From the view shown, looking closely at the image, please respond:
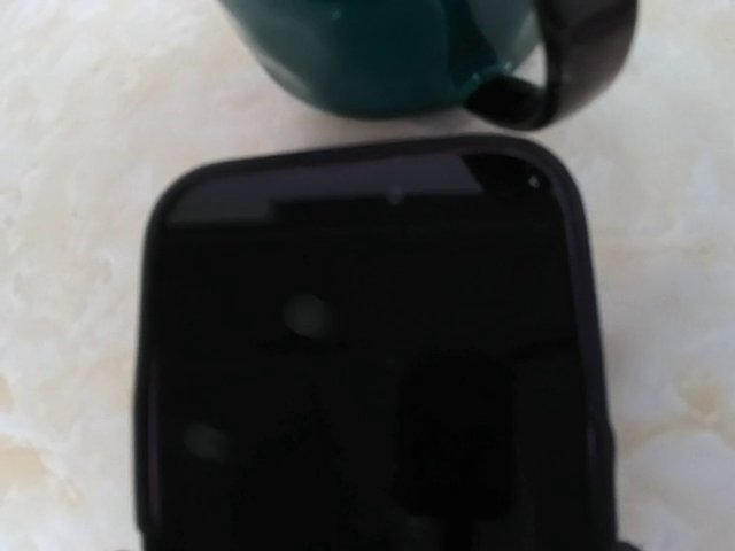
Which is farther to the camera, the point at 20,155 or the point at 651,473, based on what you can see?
the point at 20,155

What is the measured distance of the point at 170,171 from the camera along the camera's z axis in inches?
5.95

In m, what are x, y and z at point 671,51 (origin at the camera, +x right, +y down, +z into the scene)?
(0.075, -0.055, 0.127)

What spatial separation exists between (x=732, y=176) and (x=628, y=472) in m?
0.067

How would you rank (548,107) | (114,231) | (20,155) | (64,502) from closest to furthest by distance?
(548,107) < (64,502) < (114,231) < (20,155)

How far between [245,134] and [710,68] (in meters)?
0.117

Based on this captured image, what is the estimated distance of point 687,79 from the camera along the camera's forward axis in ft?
0.405

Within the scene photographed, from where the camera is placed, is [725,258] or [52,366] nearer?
[725,258]

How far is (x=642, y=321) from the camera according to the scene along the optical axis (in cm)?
10.9

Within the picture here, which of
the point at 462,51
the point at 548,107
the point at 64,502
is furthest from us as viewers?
the point at 64,502

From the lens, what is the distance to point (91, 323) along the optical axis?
0.141 meters

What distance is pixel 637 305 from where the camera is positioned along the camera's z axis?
0.110m

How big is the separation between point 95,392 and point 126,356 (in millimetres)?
12

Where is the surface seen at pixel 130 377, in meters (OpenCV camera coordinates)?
(-0.055, 0.024, 0.133)

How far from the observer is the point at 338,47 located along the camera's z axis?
0.103 meters

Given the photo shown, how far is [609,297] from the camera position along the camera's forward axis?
112 mm

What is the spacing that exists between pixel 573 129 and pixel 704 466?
0.251ft

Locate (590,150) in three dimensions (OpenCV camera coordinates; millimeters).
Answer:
(51, -28, 124)

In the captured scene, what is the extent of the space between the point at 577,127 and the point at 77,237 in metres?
0.132

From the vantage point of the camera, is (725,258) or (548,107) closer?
(548,107)

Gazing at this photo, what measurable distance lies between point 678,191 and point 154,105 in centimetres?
14.0

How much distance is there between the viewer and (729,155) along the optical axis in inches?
4.53

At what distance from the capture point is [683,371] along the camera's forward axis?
0.103m
